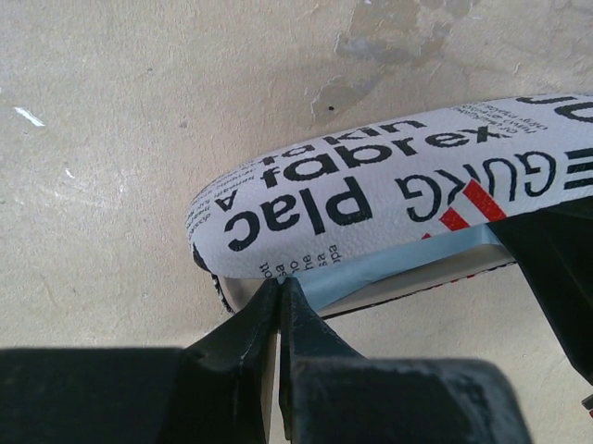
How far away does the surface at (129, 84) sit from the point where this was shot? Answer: Depth: 13.3cm.
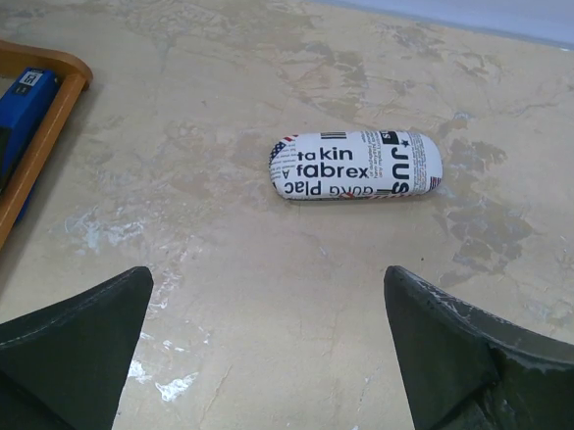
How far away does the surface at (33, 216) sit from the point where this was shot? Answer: Depth: 32.8cm.
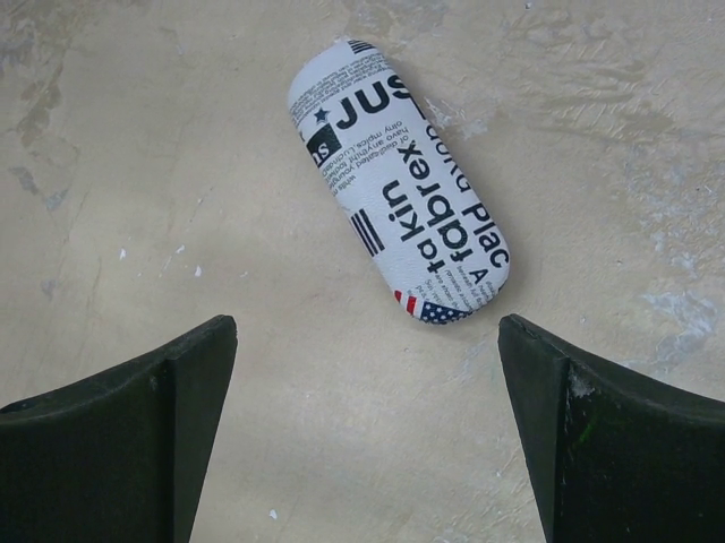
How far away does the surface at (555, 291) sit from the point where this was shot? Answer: Depth: 22.3cm.
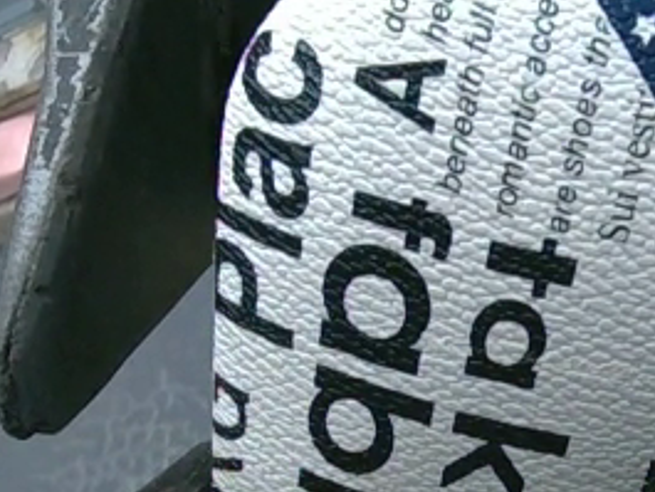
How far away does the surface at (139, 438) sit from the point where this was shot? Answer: Depth: 66.4cm.
